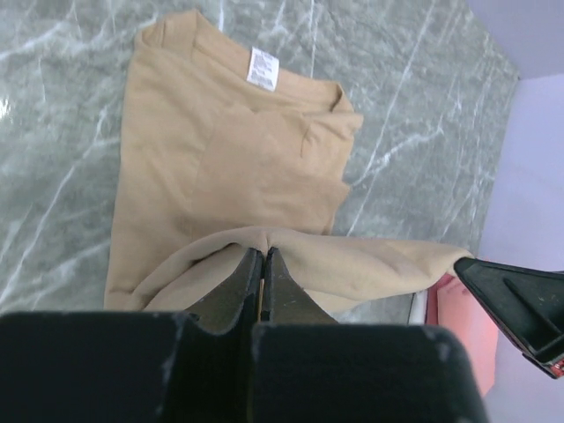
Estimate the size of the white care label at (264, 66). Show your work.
Real size ≈ 3.1 cm
Endpoints: (260, 86), (267, 53)
Size in pixels = √((267 - 260)² + (86 - 53)²) = 34 px
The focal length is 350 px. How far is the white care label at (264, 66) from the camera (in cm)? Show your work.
Distance from the camera = focal length · real size / size in pixels = 350 · 3.1 / 34 = 31.9 cm
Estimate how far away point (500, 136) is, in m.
0.68
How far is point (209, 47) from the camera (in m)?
0.29
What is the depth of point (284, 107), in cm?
34.4
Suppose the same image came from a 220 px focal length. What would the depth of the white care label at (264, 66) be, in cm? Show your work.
Distance from the camera = focal length · real size / size in pixels = 220 · 3.1 / 34 = 20.1 cm
